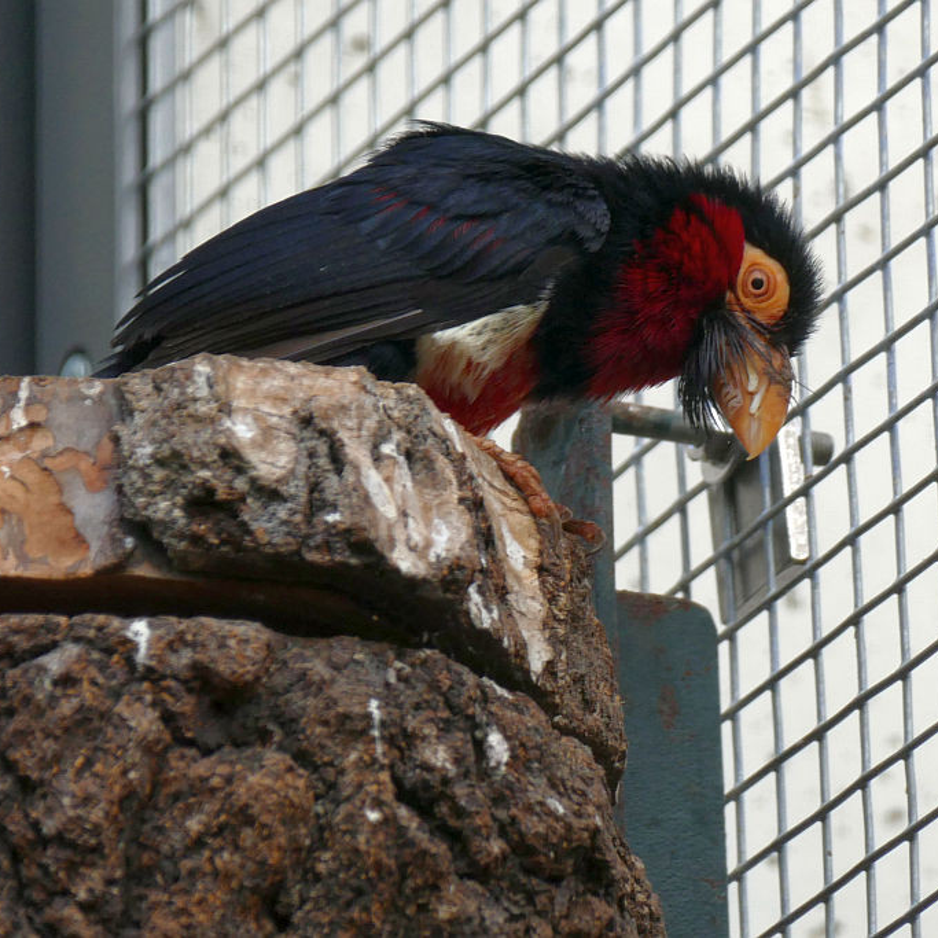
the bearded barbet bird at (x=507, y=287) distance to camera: 29.6 in
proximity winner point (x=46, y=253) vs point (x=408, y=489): point (x=408, y=489)
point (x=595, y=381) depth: 30.4 in
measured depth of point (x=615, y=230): 31.1 in
